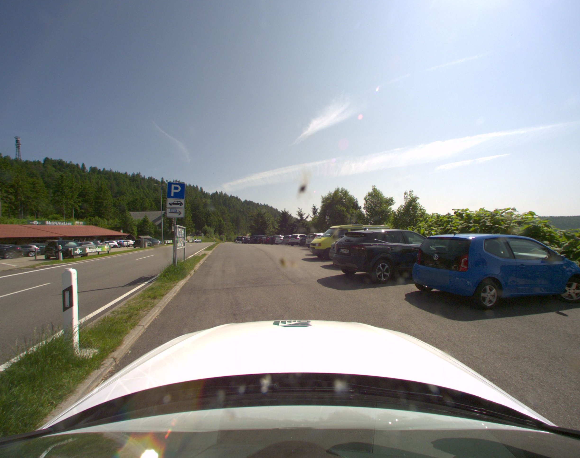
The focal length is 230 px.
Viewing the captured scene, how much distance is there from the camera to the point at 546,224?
7.56 metres

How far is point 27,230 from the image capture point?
50.4 metres

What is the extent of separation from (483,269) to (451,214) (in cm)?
722

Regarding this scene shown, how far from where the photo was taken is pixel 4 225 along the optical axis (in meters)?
48.8

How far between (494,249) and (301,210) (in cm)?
4948

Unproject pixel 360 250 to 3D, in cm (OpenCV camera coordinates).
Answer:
(204, 60, 668)

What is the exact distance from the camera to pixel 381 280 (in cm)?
670

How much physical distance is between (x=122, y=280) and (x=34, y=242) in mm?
68029

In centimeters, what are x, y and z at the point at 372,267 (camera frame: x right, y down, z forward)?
(240, 113, 676)

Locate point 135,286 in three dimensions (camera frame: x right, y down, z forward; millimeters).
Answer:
(-4672, 1706, 6889)

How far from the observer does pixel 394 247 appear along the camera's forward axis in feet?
22.8

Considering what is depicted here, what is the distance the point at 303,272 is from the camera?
872 centimetres

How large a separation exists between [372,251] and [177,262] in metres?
10.5

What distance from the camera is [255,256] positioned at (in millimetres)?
15535

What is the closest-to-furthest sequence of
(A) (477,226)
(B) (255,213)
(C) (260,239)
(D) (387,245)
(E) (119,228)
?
1. (D) (387,245)
2. (A) (477,226)
3. (C) (260,239)
4. (B) (255,213)
5. (E) (119,228)

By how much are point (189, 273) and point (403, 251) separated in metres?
7.34

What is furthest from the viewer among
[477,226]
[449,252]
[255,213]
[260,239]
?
[255,213]

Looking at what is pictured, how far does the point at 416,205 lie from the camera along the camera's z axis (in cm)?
1854

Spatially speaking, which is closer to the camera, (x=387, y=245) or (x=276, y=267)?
(x=387, y=245)

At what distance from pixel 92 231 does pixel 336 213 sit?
216ft

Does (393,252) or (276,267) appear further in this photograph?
(276,267)

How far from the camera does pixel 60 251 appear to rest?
598 inches

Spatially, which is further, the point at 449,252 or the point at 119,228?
the point at 119,228
